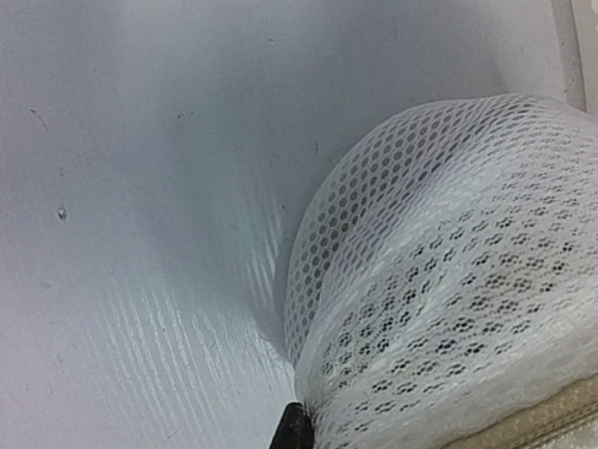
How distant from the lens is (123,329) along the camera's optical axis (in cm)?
16.7

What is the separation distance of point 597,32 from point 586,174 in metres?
0.18

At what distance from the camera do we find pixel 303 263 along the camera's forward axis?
0.18m

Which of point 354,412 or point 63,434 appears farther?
point 63,434

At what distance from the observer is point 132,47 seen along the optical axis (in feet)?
0.47

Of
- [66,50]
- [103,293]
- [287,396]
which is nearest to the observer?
[66,50]

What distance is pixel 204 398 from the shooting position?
0.603 feet

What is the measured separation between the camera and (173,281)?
6.64 inches

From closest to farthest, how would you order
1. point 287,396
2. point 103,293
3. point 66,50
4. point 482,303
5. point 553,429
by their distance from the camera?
point 553,429
point 482,303
point 66,50
point 103,293
point 287,396

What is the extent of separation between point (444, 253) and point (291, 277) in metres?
0.11

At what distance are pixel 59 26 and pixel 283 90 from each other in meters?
0.10

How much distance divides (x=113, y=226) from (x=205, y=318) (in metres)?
0.06

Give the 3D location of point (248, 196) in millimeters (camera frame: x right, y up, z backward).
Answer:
(-21, 11, -169)

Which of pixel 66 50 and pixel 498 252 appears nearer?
pixel 498 252

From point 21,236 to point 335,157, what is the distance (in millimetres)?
137

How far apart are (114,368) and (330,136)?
14.0 centimetres

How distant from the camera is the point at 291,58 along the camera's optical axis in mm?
161

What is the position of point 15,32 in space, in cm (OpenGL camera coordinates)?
(-11.5, 7.5, -12.9)

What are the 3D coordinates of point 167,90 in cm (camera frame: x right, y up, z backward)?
(-5.2, 5.1, -15.2)

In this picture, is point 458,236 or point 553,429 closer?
point 553,429

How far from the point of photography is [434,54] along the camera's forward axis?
17.7cm

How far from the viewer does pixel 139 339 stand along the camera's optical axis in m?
0.17

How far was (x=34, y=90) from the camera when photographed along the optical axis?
13.7cm
